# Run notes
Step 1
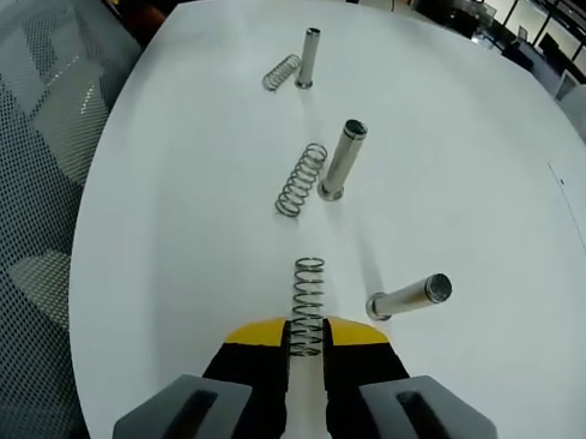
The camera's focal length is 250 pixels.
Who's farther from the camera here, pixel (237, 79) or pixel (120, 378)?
Pixel (237, 79)
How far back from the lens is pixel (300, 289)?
About 13.2cm
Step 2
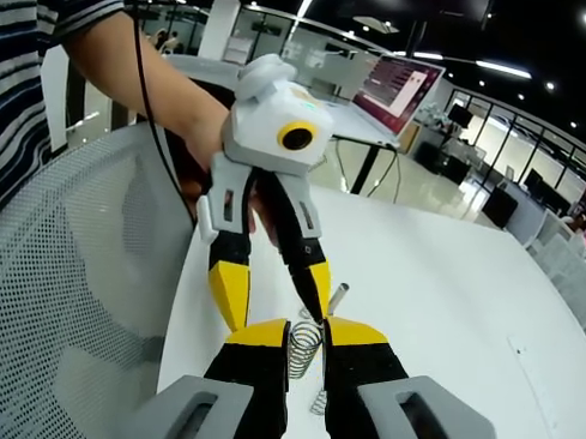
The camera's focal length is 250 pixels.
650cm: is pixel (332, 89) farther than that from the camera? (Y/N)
N
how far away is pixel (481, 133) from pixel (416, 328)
About 604.6cm
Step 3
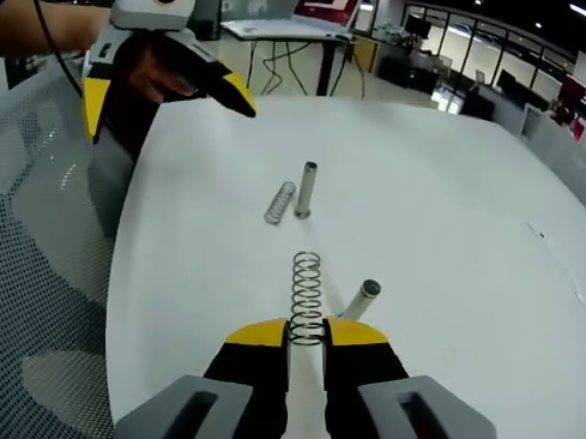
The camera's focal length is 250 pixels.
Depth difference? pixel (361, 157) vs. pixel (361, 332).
About 26.4cm
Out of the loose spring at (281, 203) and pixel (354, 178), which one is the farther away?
Pixel (354, 178)
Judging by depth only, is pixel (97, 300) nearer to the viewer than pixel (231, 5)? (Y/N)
Y
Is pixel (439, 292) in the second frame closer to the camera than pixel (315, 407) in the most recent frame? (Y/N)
N
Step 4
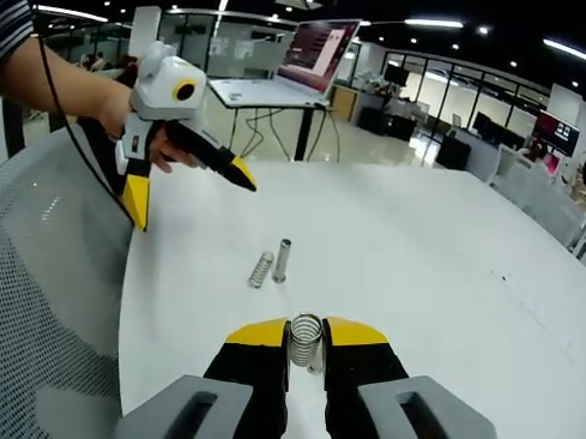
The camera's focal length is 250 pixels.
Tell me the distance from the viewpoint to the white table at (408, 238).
About 42.5cm
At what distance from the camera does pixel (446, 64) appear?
About 408.2cm
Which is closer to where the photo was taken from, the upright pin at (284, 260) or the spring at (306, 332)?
The spring
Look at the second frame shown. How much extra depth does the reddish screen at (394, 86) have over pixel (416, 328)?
About 30.4cm
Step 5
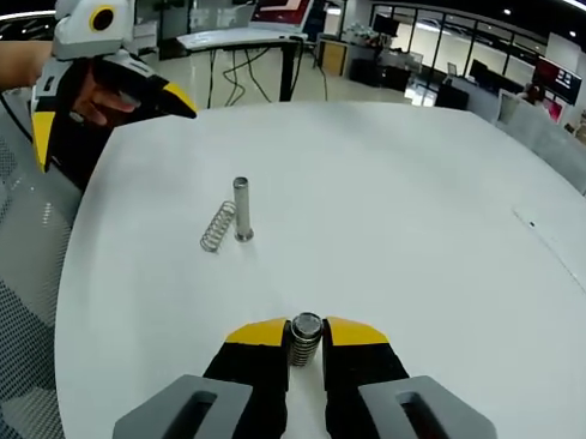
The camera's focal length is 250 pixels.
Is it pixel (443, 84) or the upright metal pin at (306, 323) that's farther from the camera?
Pixel (443, 84)
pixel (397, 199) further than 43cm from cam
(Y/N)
N
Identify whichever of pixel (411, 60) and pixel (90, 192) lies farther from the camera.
Pixel (411, 60)
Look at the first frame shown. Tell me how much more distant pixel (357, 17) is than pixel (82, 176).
About 18.4cm
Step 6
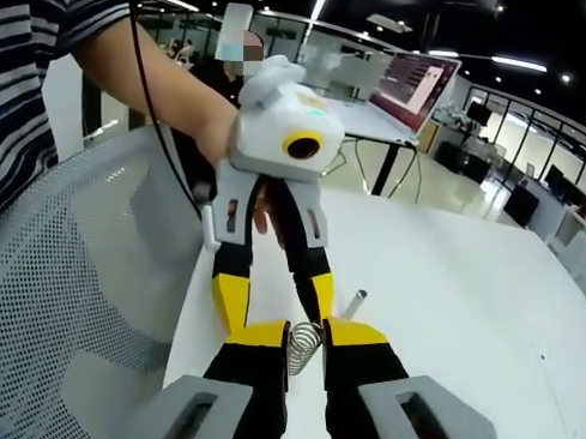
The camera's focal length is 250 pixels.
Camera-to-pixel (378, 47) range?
About 460.6cm
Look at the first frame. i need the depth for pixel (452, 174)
About 18.5cm
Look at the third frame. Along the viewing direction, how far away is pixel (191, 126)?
About 37.1cm
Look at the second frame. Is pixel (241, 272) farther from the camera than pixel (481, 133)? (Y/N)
N
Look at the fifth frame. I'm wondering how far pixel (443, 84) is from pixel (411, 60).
About 106.1cm
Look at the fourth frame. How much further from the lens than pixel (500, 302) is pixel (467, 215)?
About 26.2cm
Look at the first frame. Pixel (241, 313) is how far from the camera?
About 12.3cm
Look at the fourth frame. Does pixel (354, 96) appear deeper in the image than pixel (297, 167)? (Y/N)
Y
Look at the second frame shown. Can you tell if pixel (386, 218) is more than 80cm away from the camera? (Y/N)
N
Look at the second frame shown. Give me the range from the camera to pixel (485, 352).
About 29.7cm
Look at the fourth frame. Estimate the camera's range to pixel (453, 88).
About 418.4cm
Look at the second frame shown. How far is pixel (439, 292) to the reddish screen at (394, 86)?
About 57.0cm
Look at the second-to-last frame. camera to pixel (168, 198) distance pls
About 25.2cm
